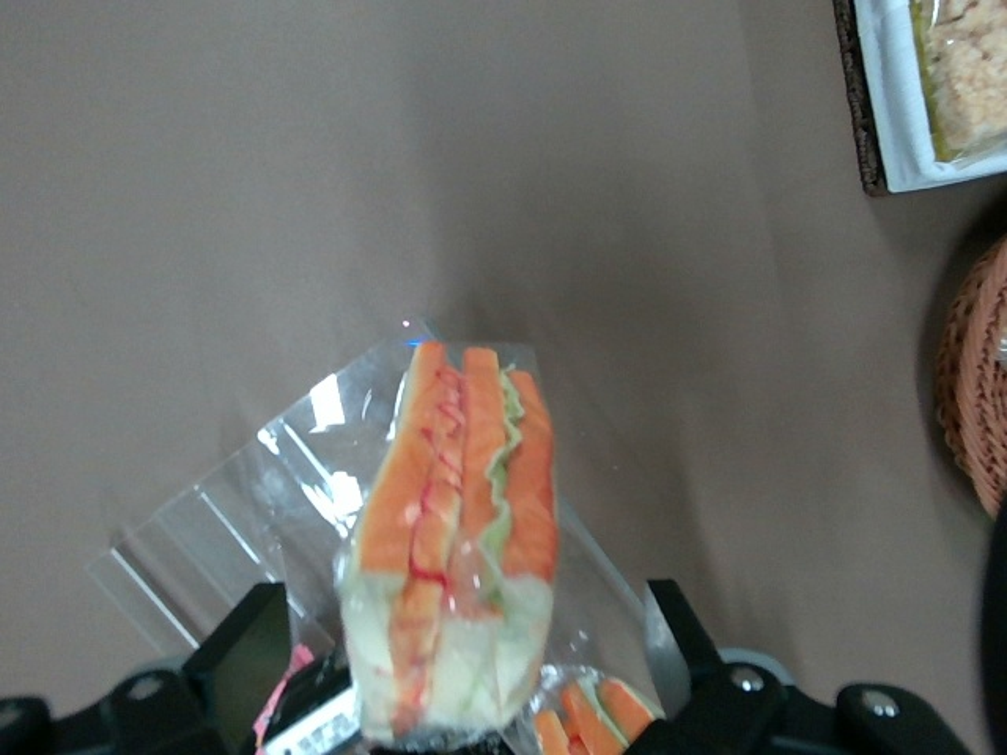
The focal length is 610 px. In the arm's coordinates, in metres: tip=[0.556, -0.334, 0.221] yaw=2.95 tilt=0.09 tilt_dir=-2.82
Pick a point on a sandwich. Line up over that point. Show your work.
Sandwich: pixel (453, 549)
Going straight down, the gripper lands at: (472, 586)
Gap right in the picture ≈ -0.004 m
Gap up in the picture ≈ 0.016 m
Picture right, in the arm's axes = (cos(yaw), sin(yaw)) = (cos(2.95), sin(2.95)) = (-0.982, 0.190)
Picture up, in the arm's axes = (-sin(yaw), cos(yaw)) = (-0.190, -0.982)
Move = gap right × picture right + gap up × picture up = -0.004 × (-0.982, 0.190) + 0.016 × (-0.190, -0.982) = (0.001, -0.016) m
New position = tip + move = (0.556, -0.334) + (0.001, -0.016) = (0.557, -0.350) m
Length of the move = √(0.001² + (-0.016)²) = 0.016 m
Lined up before the move (within 0.02 m)? 0.016 < 0.02, so yes
